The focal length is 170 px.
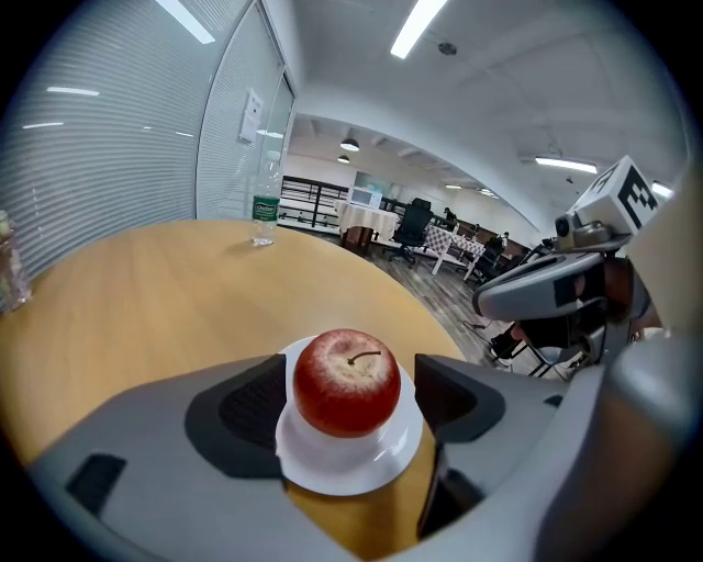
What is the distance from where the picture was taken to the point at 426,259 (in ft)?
11.30

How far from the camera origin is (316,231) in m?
3.09

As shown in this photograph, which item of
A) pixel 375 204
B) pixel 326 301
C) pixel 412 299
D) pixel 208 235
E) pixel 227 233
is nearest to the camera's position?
pixel 326 301

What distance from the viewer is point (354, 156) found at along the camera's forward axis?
3817 millimetres

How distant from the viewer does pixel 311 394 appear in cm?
8.3

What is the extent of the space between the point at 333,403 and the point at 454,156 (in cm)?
405.7

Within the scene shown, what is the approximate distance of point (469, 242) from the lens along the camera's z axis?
253.1 cm

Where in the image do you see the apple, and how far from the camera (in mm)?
(345, 381), 86 mm

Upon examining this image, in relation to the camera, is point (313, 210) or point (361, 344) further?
point (313, 210)

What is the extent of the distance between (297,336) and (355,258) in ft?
1.03

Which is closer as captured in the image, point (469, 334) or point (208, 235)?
point (208, 235)

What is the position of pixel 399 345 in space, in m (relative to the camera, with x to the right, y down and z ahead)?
(0.067, 0.093, 0.220)

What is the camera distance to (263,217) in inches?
14.25

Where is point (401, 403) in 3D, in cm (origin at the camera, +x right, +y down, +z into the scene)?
(4.8, 12.0, 13.4)

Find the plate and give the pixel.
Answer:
(349, 463)

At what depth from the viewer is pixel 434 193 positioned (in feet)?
14.61

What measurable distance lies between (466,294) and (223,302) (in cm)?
297.1

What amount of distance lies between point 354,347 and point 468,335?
6.281 ft

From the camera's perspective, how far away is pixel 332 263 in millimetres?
399
